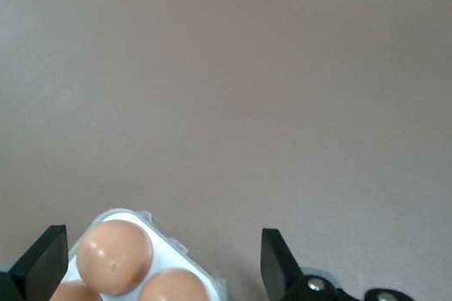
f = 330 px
how wide the brown egg at column 115, row 250 is? -> 1.7 in
Let me know the depth of the brown egg at column 115, row 250. -> 7.5 in
